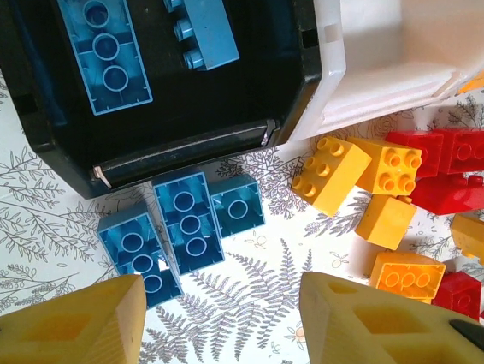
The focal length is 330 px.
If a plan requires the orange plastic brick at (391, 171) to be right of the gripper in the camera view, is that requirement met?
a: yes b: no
a: yes
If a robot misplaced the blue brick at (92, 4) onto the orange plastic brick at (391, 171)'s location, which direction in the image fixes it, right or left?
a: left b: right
a: left
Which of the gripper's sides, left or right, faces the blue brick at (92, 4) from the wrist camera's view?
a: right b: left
b: left
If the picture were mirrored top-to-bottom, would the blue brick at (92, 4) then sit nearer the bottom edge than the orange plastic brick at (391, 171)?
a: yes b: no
a: yes
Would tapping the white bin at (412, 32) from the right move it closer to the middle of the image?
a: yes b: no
a: yes
